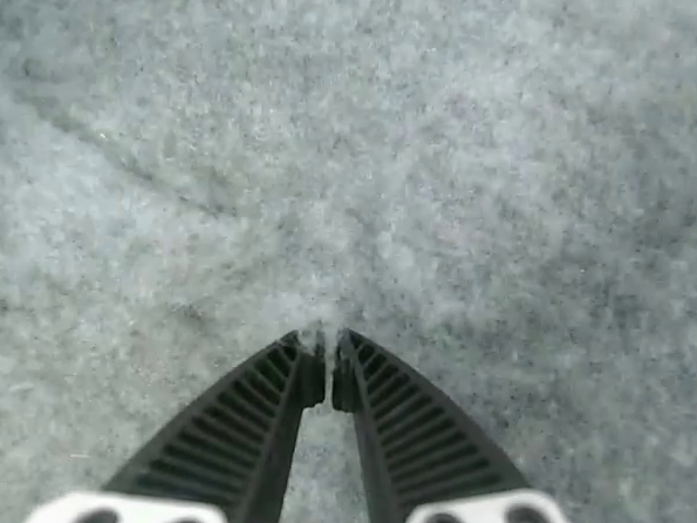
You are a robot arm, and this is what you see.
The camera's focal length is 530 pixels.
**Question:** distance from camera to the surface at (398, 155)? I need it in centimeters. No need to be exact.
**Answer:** The surface at (398, 155) sits about 14 cm away.

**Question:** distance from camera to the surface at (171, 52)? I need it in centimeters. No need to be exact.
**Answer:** The depth is 15 cm.

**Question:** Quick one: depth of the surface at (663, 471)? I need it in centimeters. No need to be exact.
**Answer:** About 13 cm from the camera.

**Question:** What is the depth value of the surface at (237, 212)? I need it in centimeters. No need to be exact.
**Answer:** I'd say 14 cm.

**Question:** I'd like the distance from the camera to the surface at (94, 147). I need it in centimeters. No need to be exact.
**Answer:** 15 cm from the camera.

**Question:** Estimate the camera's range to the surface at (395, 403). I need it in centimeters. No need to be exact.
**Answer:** Roughly 10 cm from the viewpoint.

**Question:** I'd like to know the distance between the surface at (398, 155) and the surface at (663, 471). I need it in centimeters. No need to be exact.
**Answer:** approx 10 cm

